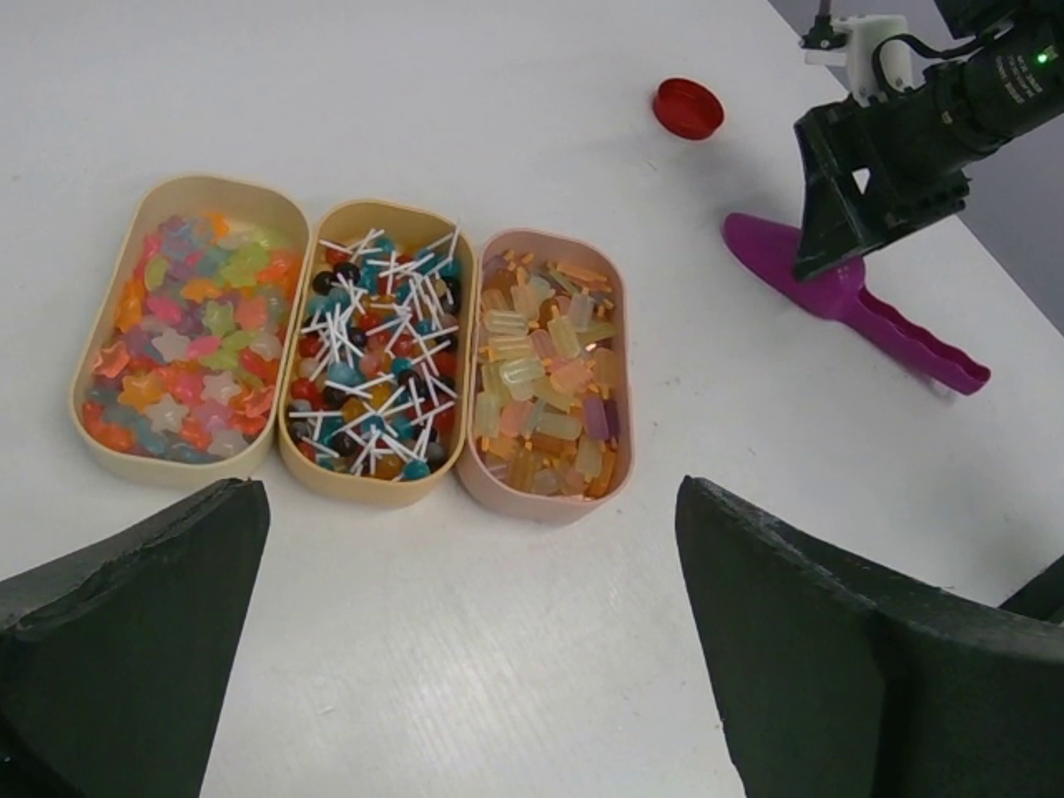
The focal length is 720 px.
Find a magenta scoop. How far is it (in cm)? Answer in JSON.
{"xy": [833, 295], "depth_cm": 54.9}
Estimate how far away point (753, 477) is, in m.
0.490
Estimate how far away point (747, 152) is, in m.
0.646
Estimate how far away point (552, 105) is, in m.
0.608
